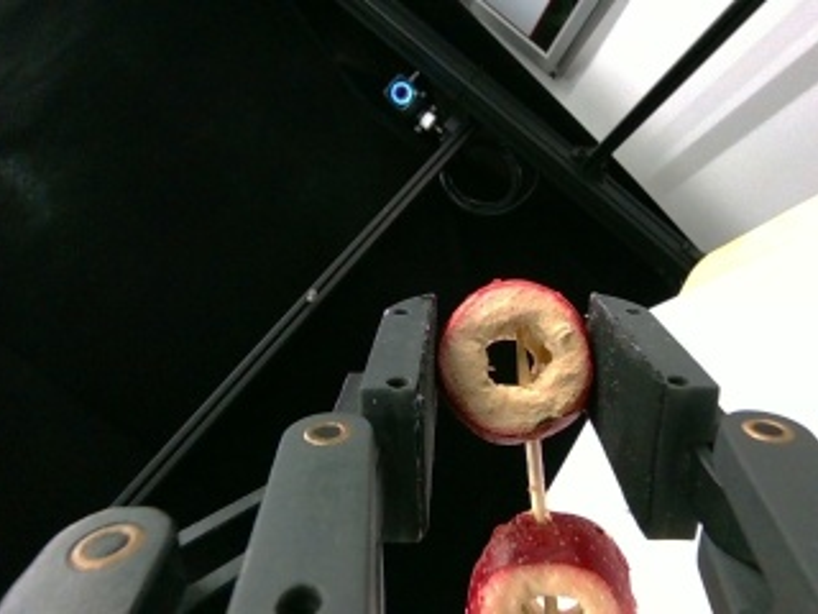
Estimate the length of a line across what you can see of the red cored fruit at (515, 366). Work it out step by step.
Physical size ~ 3.1 cm
Edges: (498, 279), (530, 437)
Apparent size = sqrt((530 - 498)**2 + (437 - 279)**2) = 161 px
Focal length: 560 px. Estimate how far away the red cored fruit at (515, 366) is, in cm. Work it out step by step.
Depth = focal length * physical size / apparent size = 560 * 3.1 / 161 = 10.8 cm
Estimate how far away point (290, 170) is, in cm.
131.4
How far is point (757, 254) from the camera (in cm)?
48.3
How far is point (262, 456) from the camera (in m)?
1.163
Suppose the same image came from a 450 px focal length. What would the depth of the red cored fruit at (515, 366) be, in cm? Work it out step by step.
Depth = focal length * physical size / apparent size = 450 * 3.1 / 161 = 8.7 cm
